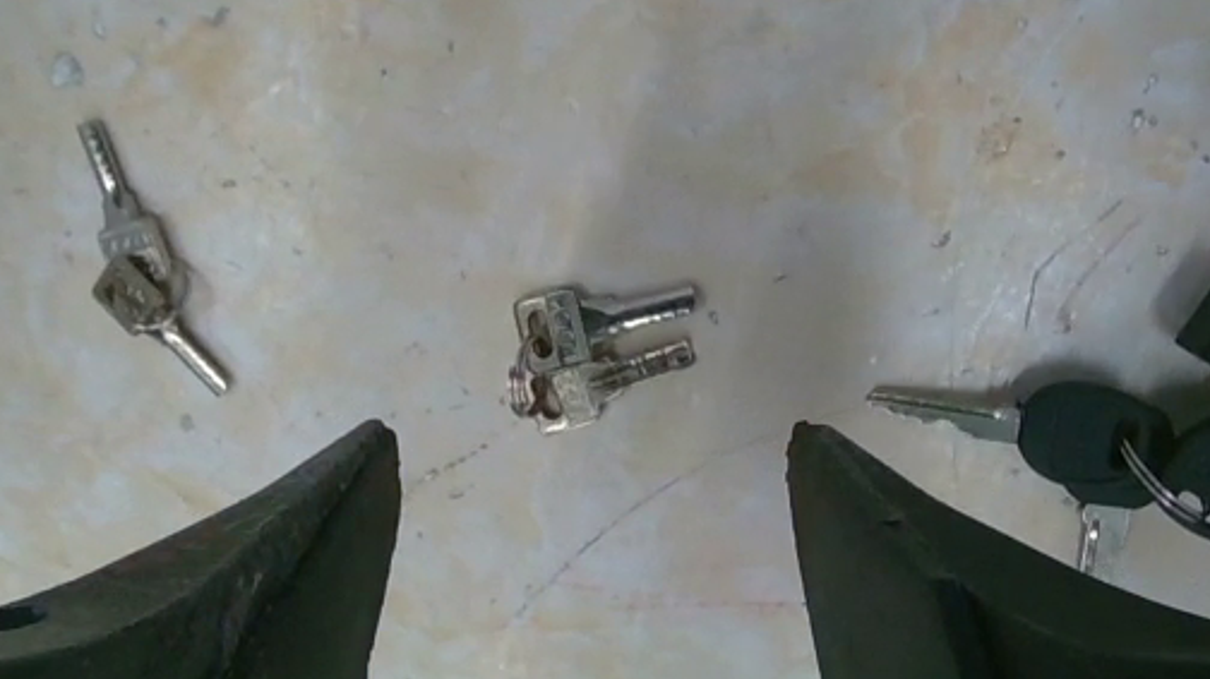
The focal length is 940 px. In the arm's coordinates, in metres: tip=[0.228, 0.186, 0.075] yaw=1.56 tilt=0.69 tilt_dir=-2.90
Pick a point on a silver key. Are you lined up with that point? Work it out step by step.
Silver key: at (567, 327)
Going straight down, the gripper lands at: (661, 346)
Error right in the image ≈ -0.020 m
Error up in the image ≈ 0.004 m
Image right, in the arm's axes = (cos(yaw), sin(yaw)) = (cos(1.56), sin(1.56)) = (0.011, 1.000)
Image up, in the arm's axes = (-sin(yaw), cos(yaw)) = (-1.000, 0.011)
Move = error right × image right + error up × image up = -0.020 × (0.011, 1.000) + 0.004 × (-1.000, 0.011) = (-0.004, -0.020) m
Target = tip + move = (0.228, 0.186) + (-0.004, -0.020) = (0.224, 0.166) m
Distance to move = √((-0.004)² + (-0.020)²) = 0.02040 m
Lined up (within 0.02 m)? 0.02040 ≥ 0.02, so no
